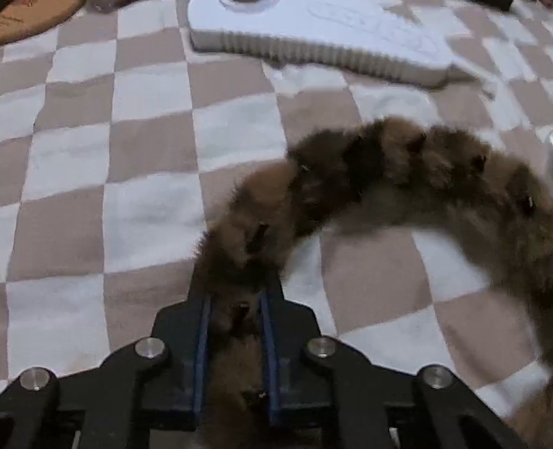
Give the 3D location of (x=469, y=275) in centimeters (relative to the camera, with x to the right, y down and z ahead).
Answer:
(7.7, 2.2, 13.5)

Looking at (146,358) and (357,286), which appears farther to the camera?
(357,286)

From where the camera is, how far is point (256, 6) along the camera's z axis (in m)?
0.187

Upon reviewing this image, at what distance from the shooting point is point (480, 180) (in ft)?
0.403

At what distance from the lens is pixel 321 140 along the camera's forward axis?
0.126m

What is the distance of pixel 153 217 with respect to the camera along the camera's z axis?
13.6cm

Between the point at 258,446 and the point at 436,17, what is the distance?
0.265m

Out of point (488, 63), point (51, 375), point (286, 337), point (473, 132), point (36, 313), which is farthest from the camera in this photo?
point (488, 63)

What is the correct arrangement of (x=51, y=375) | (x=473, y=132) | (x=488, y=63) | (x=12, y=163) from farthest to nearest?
(x=488, y=63), (x=473, y=132), (x=12, y=163), (x=51, y=375)

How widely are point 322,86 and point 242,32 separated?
5.2cm

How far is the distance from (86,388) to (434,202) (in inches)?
5.34

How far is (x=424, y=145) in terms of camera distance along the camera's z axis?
12.7cm

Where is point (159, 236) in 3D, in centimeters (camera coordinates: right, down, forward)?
(-4.2, 0.5, 13.2)

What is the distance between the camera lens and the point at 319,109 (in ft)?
0.555

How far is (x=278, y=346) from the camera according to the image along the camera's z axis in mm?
83

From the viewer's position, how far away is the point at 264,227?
11.5 cm

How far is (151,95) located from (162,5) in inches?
3.53

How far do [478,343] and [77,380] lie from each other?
0.131 meters

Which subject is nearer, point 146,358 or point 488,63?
point 146,358

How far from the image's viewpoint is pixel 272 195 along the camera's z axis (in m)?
0.119

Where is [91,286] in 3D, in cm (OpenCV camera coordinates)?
(-6.4, 2.3, 12.0)

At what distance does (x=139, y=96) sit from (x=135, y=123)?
19mm
